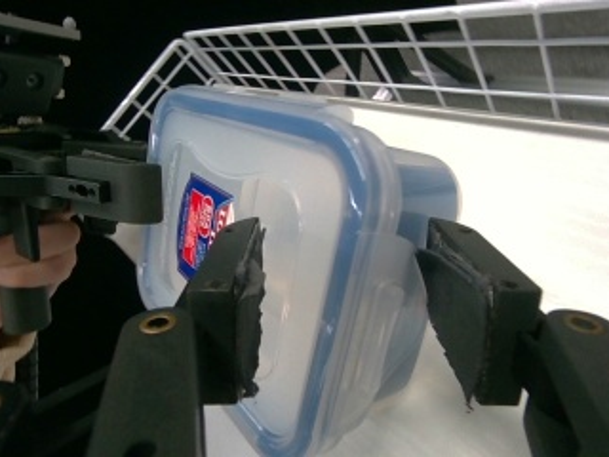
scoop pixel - no scoop visible
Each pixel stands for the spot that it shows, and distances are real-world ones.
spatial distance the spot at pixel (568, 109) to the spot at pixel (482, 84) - 3.4cm
